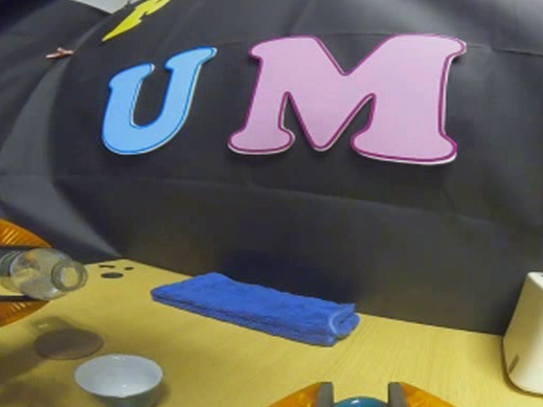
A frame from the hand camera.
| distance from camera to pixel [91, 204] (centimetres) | 87.2 |
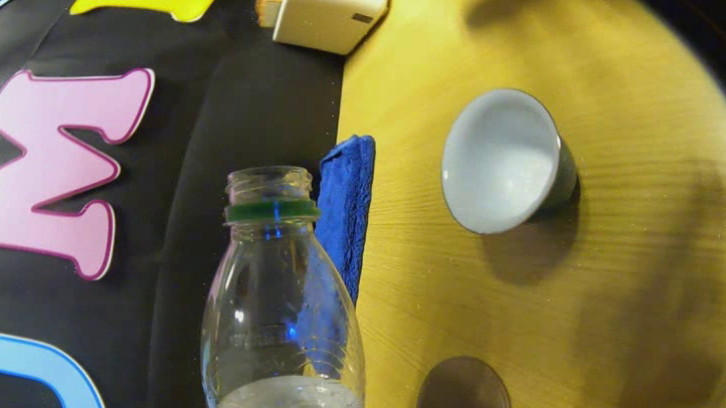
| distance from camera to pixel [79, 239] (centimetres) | 27.9 |
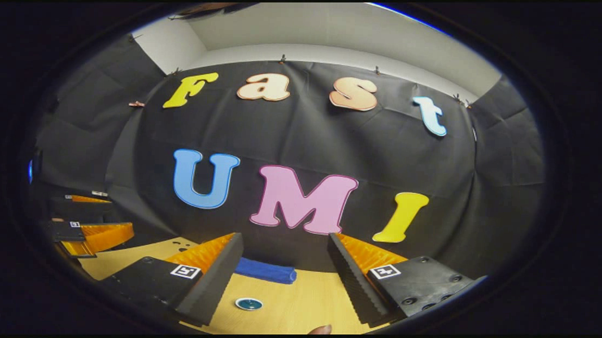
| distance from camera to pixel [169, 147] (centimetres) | 73.9 |
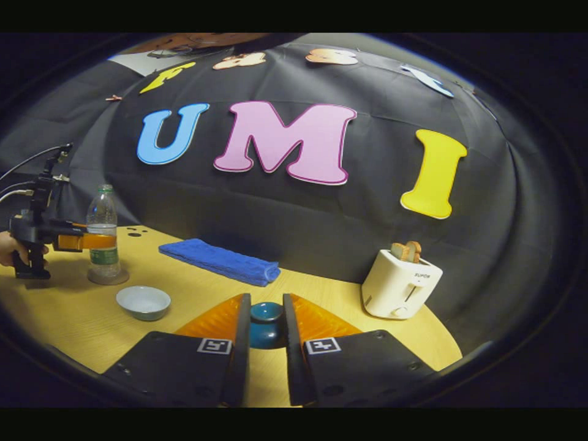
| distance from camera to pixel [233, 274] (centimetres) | 45.9 |
